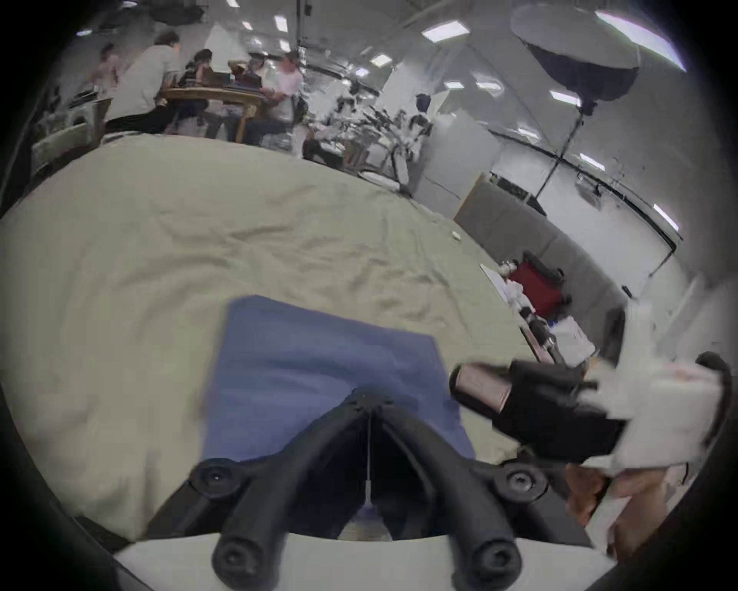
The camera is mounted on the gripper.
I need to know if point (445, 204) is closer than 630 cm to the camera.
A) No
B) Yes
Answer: B) Yes
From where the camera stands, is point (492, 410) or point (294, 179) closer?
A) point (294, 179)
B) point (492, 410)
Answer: B) point (492, 410)
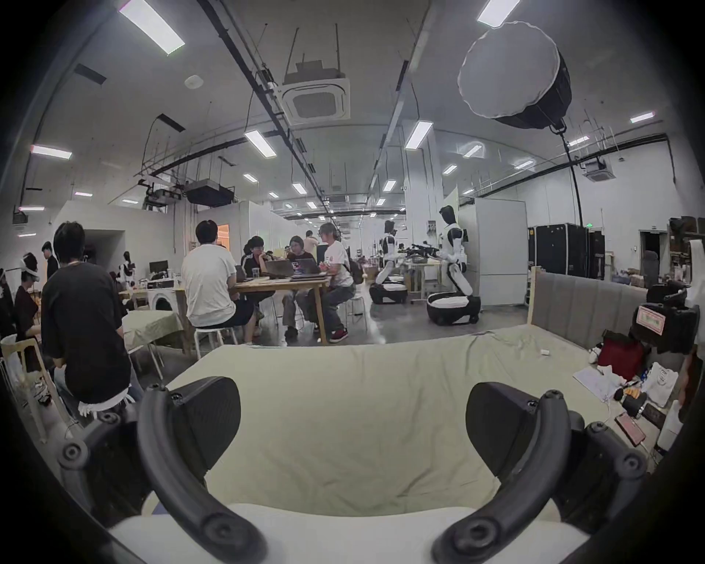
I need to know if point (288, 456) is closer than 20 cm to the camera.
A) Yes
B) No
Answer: B) No
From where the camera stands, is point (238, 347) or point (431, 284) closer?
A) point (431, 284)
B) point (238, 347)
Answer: B) point (238, 347)
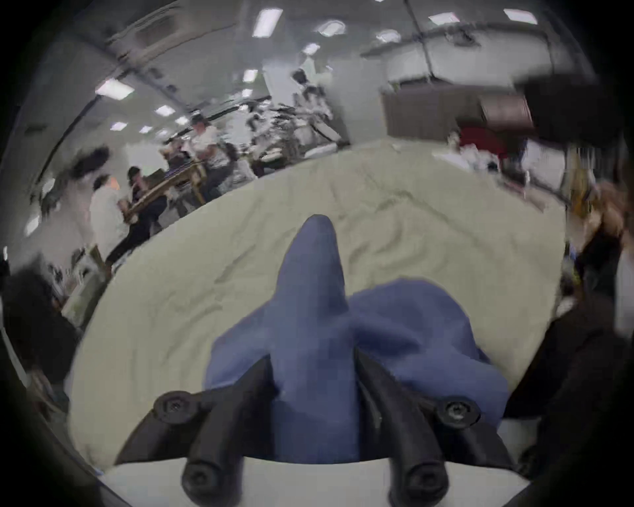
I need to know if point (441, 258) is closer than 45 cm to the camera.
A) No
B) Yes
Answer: B) Yes
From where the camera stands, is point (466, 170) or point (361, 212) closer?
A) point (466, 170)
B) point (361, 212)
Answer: B) point (361, 212)
